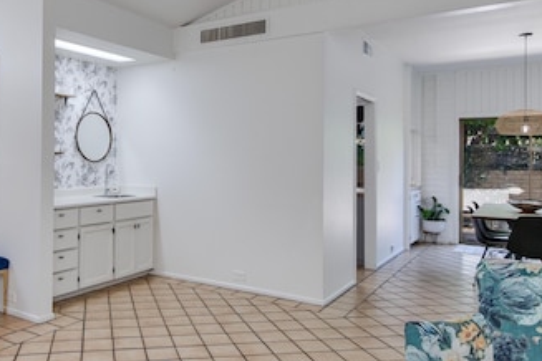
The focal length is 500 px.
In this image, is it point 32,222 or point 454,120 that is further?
point 454,120

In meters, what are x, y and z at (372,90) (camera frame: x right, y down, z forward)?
(1.09, -1.03, 5.83)

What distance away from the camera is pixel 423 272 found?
6070 mm

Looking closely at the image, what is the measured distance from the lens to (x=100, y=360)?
3053 millimetres

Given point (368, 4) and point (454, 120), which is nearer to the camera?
point (368, 4)

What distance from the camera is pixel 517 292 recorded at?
226 centimetres

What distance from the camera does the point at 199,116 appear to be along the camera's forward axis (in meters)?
4.99

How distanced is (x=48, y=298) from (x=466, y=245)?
248 inches

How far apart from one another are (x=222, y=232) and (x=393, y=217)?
279 cm

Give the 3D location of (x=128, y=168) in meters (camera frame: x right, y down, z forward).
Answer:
(-1.63, -0.14, 5.41)

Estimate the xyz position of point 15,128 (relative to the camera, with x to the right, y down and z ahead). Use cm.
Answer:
(-204, -42, 367)

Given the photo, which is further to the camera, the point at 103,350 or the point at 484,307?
the point at 103,350

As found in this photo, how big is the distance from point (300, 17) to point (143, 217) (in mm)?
2538

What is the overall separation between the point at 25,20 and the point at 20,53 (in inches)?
10.4

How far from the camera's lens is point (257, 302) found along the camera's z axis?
453 cm

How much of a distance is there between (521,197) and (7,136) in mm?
7397

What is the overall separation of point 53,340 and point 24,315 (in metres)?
0.57

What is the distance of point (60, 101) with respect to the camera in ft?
15.5

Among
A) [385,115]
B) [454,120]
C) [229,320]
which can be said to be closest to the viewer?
[229,320]

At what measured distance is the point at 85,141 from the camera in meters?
5.01

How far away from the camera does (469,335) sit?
7.30 feet

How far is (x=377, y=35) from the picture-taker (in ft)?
17.9

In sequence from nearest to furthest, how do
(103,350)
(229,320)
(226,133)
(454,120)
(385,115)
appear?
(103,350) < (229,320) < (226,133) < (385,115) < (454,120)
